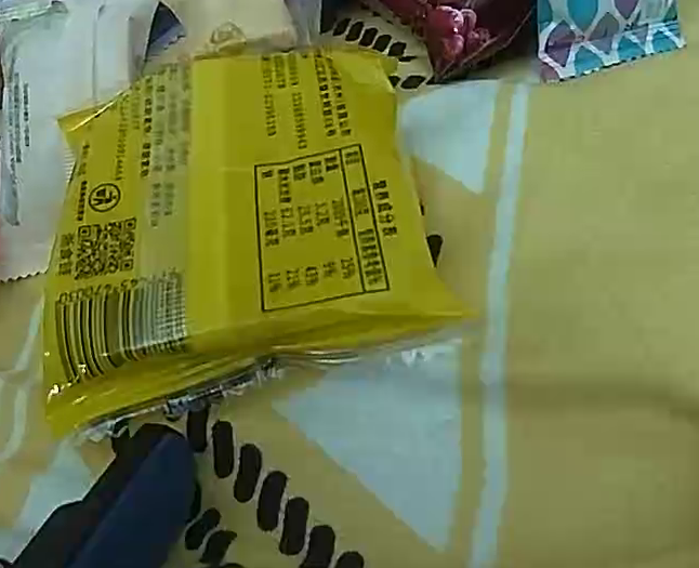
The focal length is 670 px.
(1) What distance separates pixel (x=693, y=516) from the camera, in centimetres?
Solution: Its depth is about 7.9 cm.
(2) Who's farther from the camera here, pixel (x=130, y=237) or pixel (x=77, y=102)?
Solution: The more distant is pixel (x=77, y=102).
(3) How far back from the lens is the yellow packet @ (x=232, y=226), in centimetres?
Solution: It's 11.6 cm away.
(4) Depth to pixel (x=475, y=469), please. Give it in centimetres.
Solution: Maybe 9.2 cm.
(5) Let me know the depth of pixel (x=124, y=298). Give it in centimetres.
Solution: 11.0 cm or so.
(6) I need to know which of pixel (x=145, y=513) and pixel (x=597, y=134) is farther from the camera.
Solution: Probably pixel (x=597, y=134).
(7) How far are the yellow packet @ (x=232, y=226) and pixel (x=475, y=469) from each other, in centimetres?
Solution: roughly 5.8 cm
